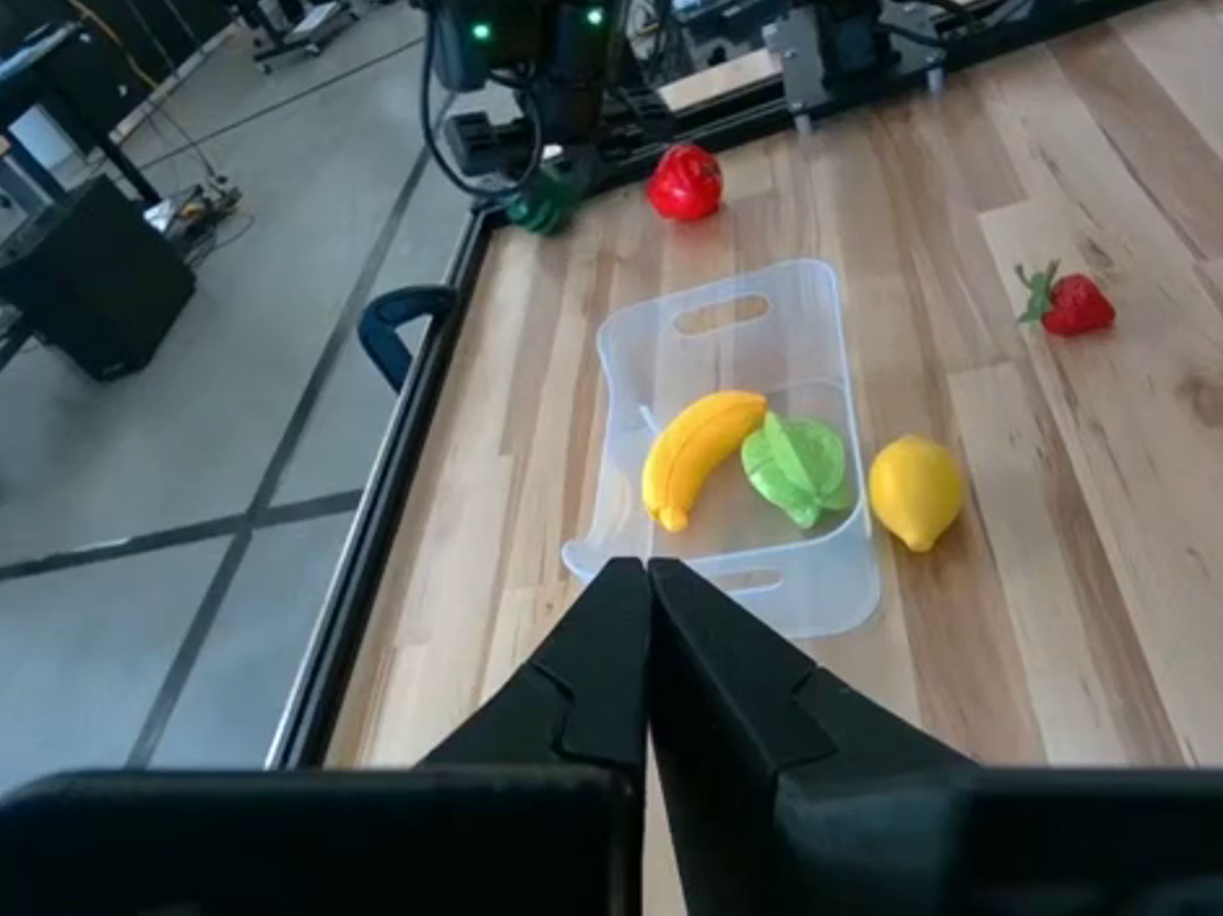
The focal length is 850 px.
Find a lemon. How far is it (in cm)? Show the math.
Pixel: (919, 487)
Edge pixels: (883, 524), (948, 452)
Span in the image = √((948 - 883)² + (524 - 452)²) = 97 px
Real span ≈ 4.7 cm
Distance = focal length · real span / span in the image = 850 · 4.7 / 97 = 41.2 cm
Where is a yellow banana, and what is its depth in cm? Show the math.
Pixel: (711, 430)
Edge pixels: (650, 511), (737, 390)
Span in the image = √((737 - 650)² + (511 - 390)²) = 149 px
Real span ≈ 8.3 cm
Distance = focal length · real span / span in the image = 850 · 8.3 / 149 = 47.3 cm
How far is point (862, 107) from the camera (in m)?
0.715
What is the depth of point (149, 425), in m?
2.982
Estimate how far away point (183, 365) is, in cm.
322.7
